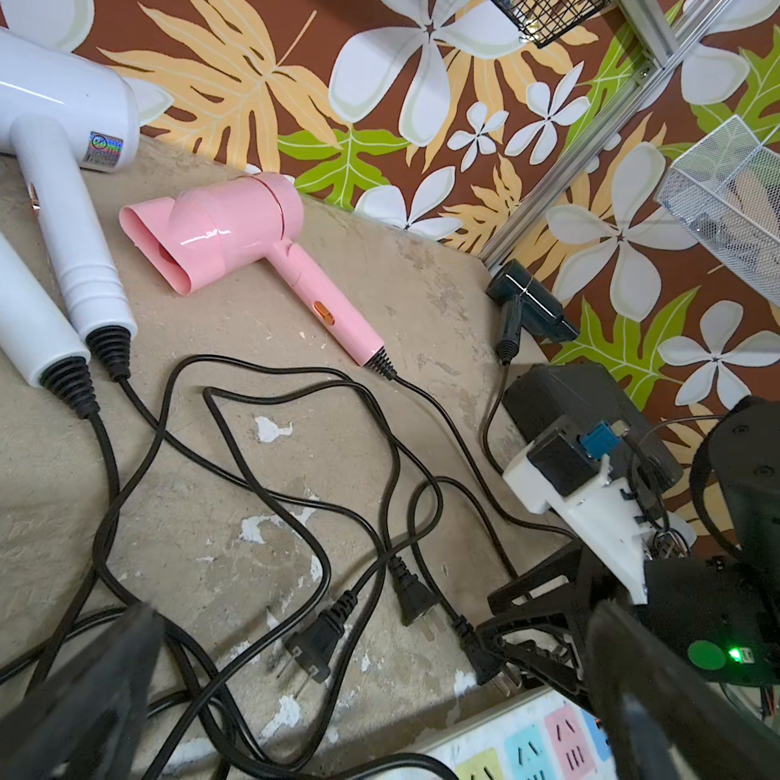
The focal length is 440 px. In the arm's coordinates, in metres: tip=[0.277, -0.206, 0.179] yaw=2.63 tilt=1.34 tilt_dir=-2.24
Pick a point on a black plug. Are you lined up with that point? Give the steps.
Black plug: at (312, 645)
Spot straight below the gripper: (178, 753)
Error right in the image ≈ 0.055 m
Error up in the image ≈ 0.048 m
Image right, in the arm's axes = (cos(yaw), sin(yaw)) = (cos(2.63), sin(2.63)) = (-0.872, 0.490)
Image up, in the arm's axes = (-sin(yaw), cos(yaw)) = (-0.490, -0.872)
Move = error right * image right + error up * image up = 0.055 * (-0.872, 0.490) + 0.048 * (-0.490, -0.872) = (-0.071, -0.015) m
New position = tip + move = (0.277, -0.206) + (-0.071, -0.015) = (0.206, -0.221) m
Distance to move = sqrt((-0.071)^2 + (-0.015)^2) = 0.073 m
Lined up (within 0.02 m)? 0.073 >= 0.02, so no
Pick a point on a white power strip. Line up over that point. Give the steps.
White power strip: at (533, 738)
Spot straight below the gripper: (178, 753)
Error right in the image ≈ 0.204 m
Error up in the image ≈ 0.023 m
Image right, in the arm's axes = (cos(yaw), sin(yaw)) = (cos(2.63), sin(2.63)) = (-0.872, 0.490)
Image up, in the arm's axes = (-sin(yaw), cos(yaw)) = (-0.490, -0.872)
Move = error right * image right + error up * image up = 0.204 * (-0.872, 0.490) + 0.023 * (-0.490, -0.872) = (-0.189, 0.080) m
New position = tip + move = (0.277, -0.206) + (-0.189, 0.080) = (0.088, -0.126) m
Distance to move = sqrt((-0.189)^2 + 0.080^2) = 0.205 m
Lined up to begin with (within 0.02 m)? 0.205 >= 0.02, so no
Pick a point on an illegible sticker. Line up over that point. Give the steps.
Illegible sticker: at (104, 147)
Spot straight below the gripper: (178, 753)
Error right in the image ≈ -0.176 m
Error up in the image ≈ 0.334 m
Image right, in the arm's axes = (cos(yaw), sin(yaw)) = (cos(2.63), sin(2.63)) = (-0.872, 0.490)
Image up, in the arm's axes = (-sin(yaw), cos(yaw)) = (-0.490, -0.872)
Move = error right * image right + error up * image up = -0.176 * (-0.872, 0.490) + 0.334 * (-0.490, -0.872) = (-0.010, -0.377) m
New position = tip + move = (0.277, -0.206) + (-0.010, -0.377) = (0.267, -0.583) m
Distance to move = sqrt((-0.010)^2 + (-0.377)^2) = 0.377 m
Lined up to begin with (within 0.02 m)? 0.377 >= 0.02, so no
